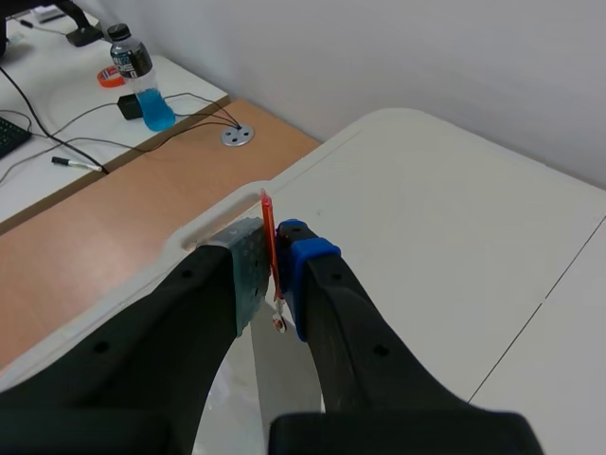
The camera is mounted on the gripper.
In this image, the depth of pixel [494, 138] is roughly 49.6 cm.
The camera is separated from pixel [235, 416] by 26.8 cm.
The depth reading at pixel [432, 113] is 54.3 cm.
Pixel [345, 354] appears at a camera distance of 6.7 cm.
